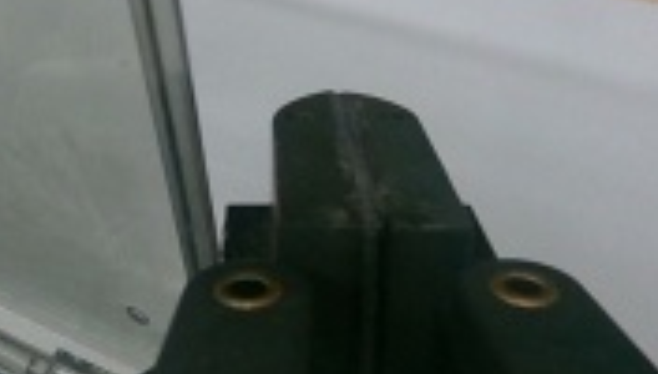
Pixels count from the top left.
> Quick one: depth of the point at (207,5)? A rough figure will do. Say it as you would aloud.
Two hundred seventeen millimetres.
> How much distance lies between the point at (499,289) and the point at (207,5), point to point? A rough figure will do. Say it as you would aloud.
One hundred sixty-four millimetres.
> Work out how far the point at (499,289) is from the camera's viewpoint. A rough figure will do. Say it as you would aloud.
Seventy-two millimetres.
